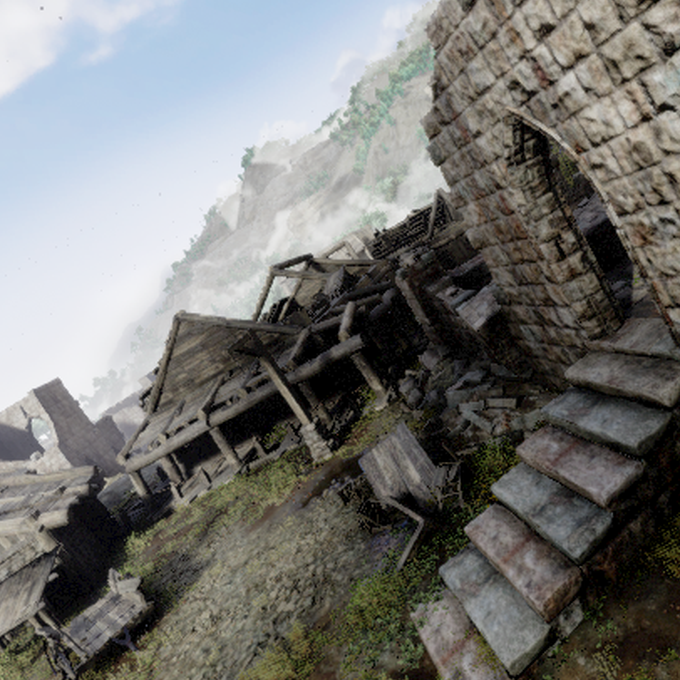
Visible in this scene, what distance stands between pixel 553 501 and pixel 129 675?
10252 mm

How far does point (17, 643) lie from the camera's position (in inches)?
744

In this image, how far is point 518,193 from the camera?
8.33 m

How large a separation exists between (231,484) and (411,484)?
401 inches

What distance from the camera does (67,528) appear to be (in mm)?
21707

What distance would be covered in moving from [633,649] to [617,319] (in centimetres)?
493

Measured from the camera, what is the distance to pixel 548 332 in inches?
405

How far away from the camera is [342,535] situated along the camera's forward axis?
41.1 feet

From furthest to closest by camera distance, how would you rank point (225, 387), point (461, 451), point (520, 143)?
1. point (225, 387)
2. point (461, 451)
3. point (520, 143)

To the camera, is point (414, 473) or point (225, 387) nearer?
point (414, 473)

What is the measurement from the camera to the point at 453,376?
624 inches

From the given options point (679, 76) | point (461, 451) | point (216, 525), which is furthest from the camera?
point (216, 525)

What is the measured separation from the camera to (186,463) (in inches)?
997

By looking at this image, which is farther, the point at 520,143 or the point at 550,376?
the point at 550,376

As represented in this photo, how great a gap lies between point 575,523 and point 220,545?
481 inches

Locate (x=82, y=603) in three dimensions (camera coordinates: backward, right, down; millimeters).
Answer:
(-19474, -8149, 8525)

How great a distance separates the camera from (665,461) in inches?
265

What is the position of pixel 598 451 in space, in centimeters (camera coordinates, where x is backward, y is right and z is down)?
(-742, 378, 161)

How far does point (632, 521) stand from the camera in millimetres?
6708

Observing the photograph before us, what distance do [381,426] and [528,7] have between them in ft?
43.9

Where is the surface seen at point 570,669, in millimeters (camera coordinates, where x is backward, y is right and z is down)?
(-6281, 2775, 3911)

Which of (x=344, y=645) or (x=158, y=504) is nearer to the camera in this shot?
(x=344, y=645)

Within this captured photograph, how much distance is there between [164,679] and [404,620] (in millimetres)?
5910
